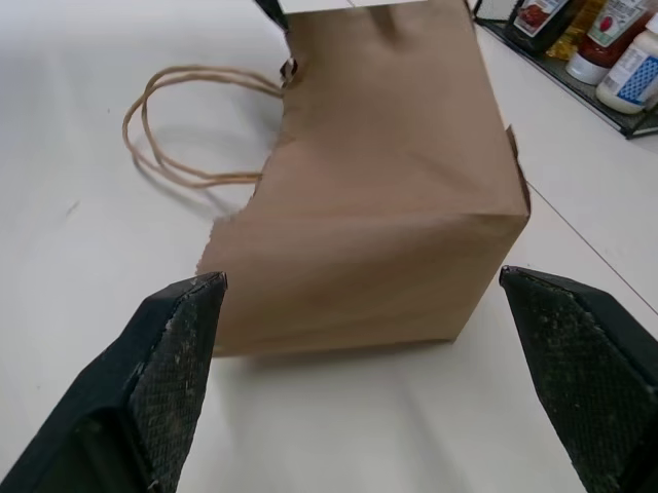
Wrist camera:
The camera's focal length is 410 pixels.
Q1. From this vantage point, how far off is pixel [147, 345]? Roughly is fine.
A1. 6 cm

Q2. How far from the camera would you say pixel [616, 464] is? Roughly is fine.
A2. 6 cm

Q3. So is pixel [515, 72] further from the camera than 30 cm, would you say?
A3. yep

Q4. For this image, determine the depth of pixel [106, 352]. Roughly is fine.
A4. 6 cm

